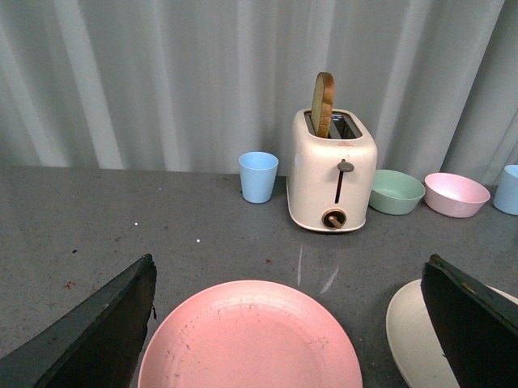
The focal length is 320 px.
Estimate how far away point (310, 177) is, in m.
0.512
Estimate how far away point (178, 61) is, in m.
0.637
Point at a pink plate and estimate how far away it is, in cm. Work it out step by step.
Location: (244, 333)
Opposite edges: (154, 334), (346, 334)
Size in the image = 346 − 154 = 192 px
True size ≈ 21.8 cm
Depth = focal length × true size / size in the image = 320 × 21.8 / 192 = 36.3 cm
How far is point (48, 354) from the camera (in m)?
0.060
